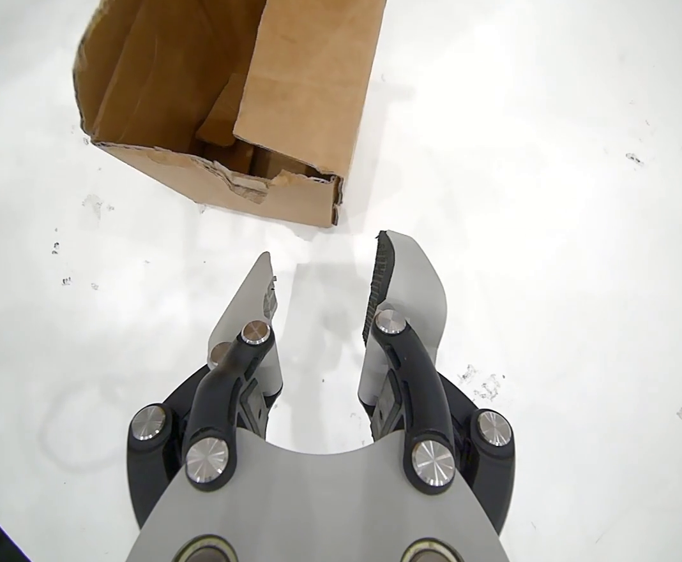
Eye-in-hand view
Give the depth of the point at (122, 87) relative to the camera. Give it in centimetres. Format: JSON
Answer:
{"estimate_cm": 10.0}
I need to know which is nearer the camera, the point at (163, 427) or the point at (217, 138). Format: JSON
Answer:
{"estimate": "point at (163, 427)"}
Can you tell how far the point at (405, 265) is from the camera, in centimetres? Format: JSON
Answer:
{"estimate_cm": 9.0}
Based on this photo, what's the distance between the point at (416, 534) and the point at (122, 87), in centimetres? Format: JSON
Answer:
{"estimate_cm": 15.4}
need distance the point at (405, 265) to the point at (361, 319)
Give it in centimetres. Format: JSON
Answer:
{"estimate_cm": 9.2}
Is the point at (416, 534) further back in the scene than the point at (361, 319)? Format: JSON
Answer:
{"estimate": false}
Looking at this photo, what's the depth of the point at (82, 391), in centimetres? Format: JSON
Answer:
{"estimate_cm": 17.1}
